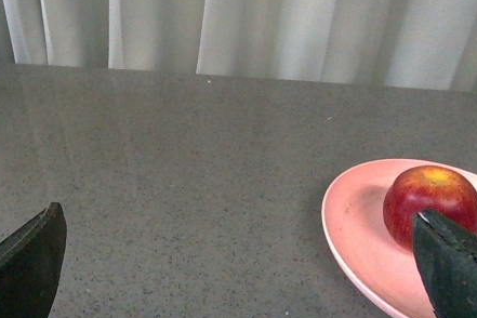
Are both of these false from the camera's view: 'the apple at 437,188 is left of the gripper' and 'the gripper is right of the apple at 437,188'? Yes
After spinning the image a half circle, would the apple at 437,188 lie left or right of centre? Left
